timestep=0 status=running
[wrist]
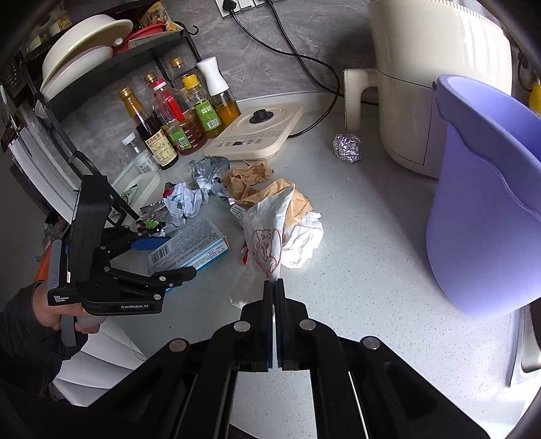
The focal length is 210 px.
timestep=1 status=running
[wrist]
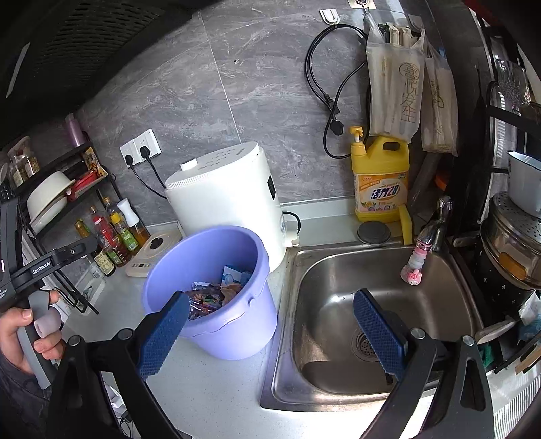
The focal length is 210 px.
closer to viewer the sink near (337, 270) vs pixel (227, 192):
pixel (227, 192)
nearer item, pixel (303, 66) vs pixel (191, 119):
pixel (303, 66)
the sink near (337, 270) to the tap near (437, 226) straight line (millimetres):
250
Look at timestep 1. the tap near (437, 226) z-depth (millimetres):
287
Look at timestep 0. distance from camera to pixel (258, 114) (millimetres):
401
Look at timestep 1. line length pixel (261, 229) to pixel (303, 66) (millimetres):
382
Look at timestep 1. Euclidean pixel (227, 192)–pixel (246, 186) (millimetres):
34
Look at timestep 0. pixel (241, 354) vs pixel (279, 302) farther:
pixel (279, 302)
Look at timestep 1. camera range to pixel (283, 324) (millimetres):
340
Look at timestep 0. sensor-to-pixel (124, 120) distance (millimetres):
406
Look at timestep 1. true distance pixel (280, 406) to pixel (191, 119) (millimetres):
648
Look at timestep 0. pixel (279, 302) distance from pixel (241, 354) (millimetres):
35
